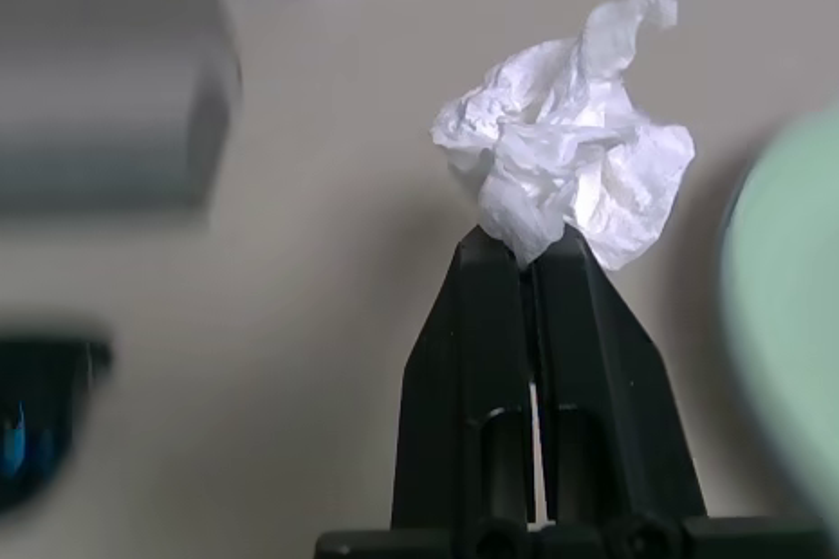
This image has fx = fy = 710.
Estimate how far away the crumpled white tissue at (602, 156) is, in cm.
13.6
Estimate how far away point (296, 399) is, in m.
0.20
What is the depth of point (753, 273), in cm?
19.7
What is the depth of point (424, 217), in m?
0.24
